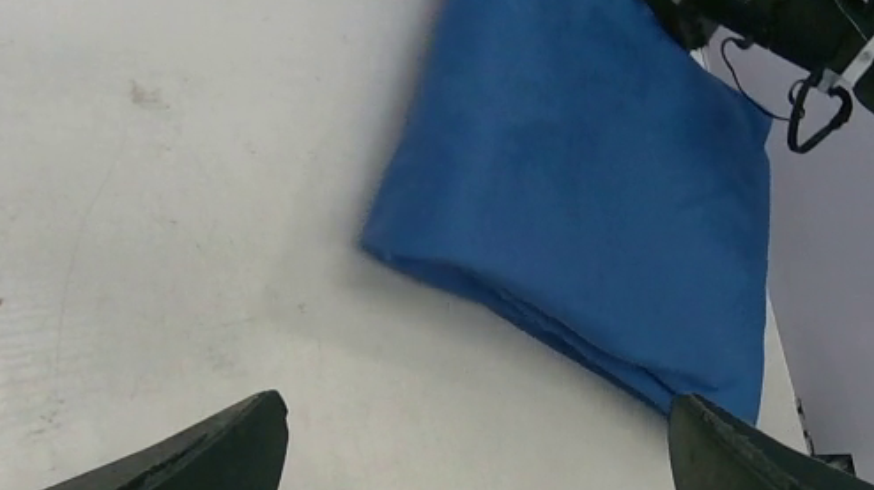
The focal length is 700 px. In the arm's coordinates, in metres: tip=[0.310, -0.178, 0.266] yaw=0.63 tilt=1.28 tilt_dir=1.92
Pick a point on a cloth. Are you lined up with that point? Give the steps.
Cloth: at (574, 184)
Going straight down, the gripper lands at: (141, 466)
Error right in the picture ≈ 0.223 m
Error up in the picture ≈ 0.197 m
Picture right, in the arm's axes = (cos(yaw), sin(yaw)) = (cos(0.63), sin(0.63)) = (0.808, 0.589)
Picture up, in the arm's axes = (-sin(yaw), cos(yaw)) = (-0.589, 0.808)
Move = error right × picture right + error up × picture up = 0.223 × (0.808, 0.589) + 0.197 × (-0.589, 0.808) = (0.064, 0.291) m
Goal = tip + move = (0.310, -0.178) + (0.064, 0.291) = (0.374, 0.113) m
Distance to move = √(0.064² + 0.291²) = 0.298 m
Lined up (within 0.02 m)? 0.298 ≥ 0.02, so no
